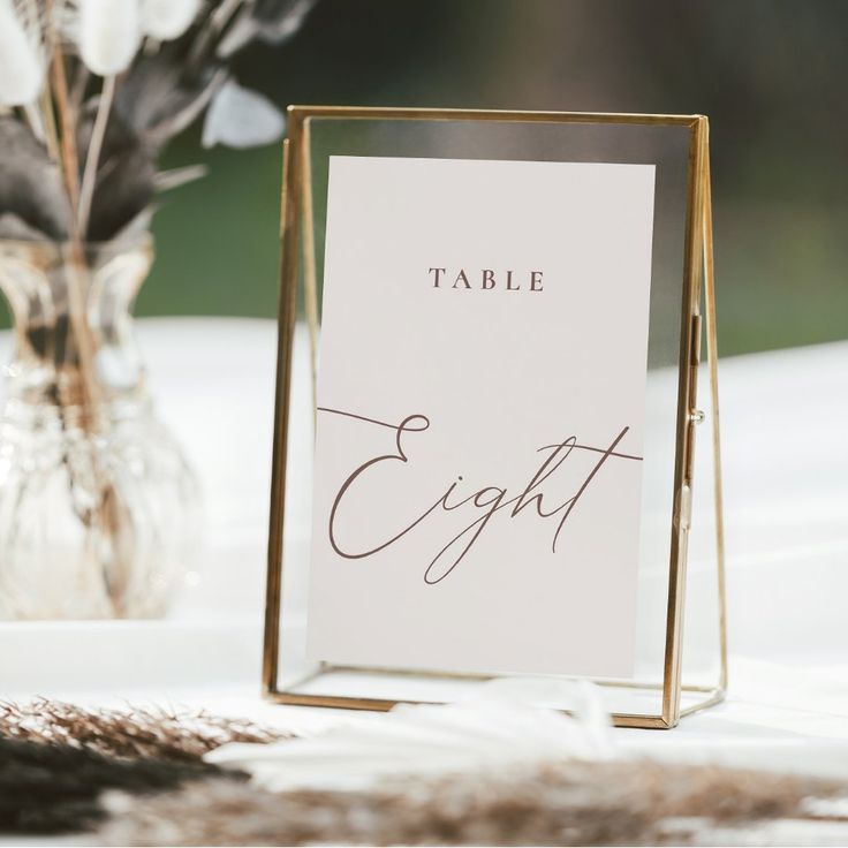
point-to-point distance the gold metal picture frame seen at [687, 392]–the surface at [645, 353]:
1.7 cm
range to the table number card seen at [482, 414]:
57.2 cm
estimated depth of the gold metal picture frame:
56.2 cm
